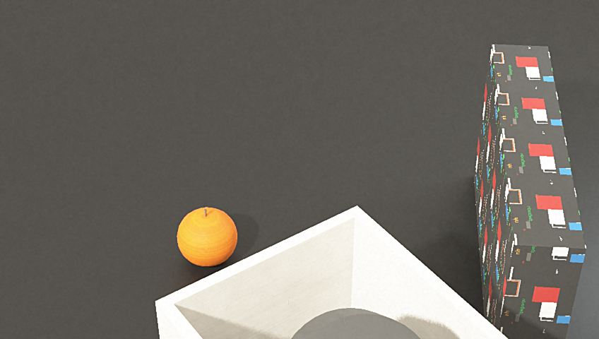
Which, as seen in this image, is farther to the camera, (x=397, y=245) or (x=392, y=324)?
(x=397, y=245)

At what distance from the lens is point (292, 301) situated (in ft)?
3.03

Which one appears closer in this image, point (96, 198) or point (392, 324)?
point (392, 324)

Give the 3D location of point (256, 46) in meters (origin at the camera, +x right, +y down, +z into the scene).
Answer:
(-0.059, -0.167, 1.439)

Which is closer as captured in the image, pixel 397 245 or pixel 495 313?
pixel 397 245

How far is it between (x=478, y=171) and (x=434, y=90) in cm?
21.6

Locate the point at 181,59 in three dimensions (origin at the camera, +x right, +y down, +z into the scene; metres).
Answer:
(-0.157, -0.147, 1.415)

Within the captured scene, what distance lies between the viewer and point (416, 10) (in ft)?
4.96

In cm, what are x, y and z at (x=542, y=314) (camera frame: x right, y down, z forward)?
(21.1, 12.6, 92.1)

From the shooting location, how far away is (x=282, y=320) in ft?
3.05

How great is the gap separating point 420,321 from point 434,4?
29.33 inches

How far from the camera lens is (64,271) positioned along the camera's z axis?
1.10m

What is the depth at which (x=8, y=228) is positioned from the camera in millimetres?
1154

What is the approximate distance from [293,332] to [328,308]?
0.128 feet

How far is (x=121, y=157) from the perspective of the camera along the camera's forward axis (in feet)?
4.11

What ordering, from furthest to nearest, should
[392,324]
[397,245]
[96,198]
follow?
[96,198]
[397,245]
[392,324]

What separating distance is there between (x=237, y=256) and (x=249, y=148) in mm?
186

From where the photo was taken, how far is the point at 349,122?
1304mm

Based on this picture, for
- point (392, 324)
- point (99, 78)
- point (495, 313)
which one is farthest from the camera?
point (99, 78)

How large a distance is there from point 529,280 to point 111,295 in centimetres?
42.7

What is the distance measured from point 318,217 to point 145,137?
0.836 feet

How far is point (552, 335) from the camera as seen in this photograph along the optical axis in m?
0.94

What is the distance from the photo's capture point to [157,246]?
113.2 centimetres
